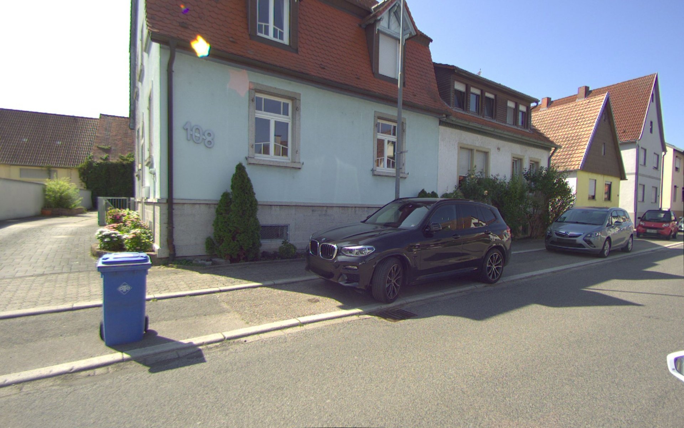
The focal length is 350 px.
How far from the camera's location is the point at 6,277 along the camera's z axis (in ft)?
20.0

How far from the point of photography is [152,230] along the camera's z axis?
803 cm

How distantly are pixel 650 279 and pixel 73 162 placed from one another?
43.5 m

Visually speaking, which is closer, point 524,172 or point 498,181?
point 498,181

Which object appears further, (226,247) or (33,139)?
(33,139)

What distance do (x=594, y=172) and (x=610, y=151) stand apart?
100 inches

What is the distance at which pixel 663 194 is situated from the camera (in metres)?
34.7

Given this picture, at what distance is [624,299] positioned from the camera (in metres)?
5.96

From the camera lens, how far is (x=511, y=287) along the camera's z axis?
22.5 ft

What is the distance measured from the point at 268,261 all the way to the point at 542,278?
20.1 feet

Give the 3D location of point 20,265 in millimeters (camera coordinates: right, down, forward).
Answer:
(-6299, 913, 6805)

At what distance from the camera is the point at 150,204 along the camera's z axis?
8304 millimetres

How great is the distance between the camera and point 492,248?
287 inches

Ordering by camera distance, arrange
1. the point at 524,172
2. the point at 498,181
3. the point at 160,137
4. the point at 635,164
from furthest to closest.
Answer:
1. the point at 635,164
2. the point at 524,172
3. the point at 498,181
4. the point at 160,137

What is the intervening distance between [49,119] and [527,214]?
4545 centimetres

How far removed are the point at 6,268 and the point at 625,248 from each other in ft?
60.5

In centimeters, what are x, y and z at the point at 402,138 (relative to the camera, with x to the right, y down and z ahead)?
(198, -256, 1194)

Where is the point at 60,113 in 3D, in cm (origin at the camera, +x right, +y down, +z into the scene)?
(-3049, -1059, 3764)

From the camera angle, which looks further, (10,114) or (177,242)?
(10,114)

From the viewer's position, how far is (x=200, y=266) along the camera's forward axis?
23.9 ft

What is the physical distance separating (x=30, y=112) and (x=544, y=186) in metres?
47.4

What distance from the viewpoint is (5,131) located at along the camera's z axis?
34.2 m

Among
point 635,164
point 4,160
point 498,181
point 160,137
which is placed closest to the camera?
point 160,137
